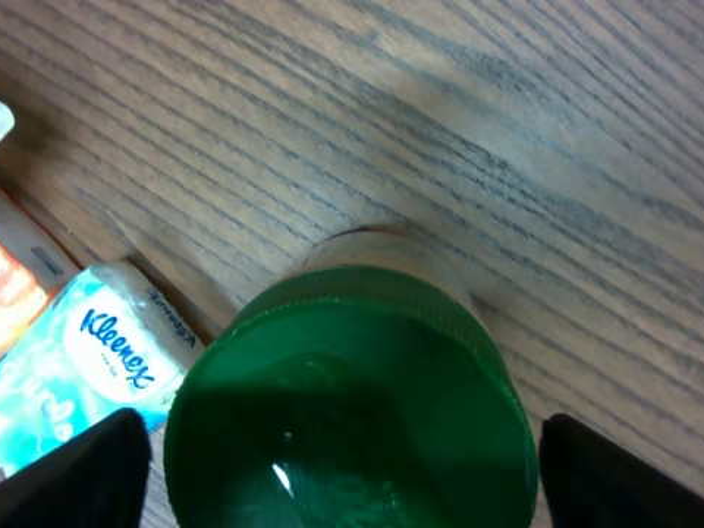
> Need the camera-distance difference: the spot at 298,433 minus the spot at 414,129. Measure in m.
-0.071 m
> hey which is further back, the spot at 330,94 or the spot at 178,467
The spot at 330,94
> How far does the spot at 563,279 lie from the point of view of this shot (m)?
0.154 m
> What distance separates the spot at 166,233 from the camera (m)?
0.165 m
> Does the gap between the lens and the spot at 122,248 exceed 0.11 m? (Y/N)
Y
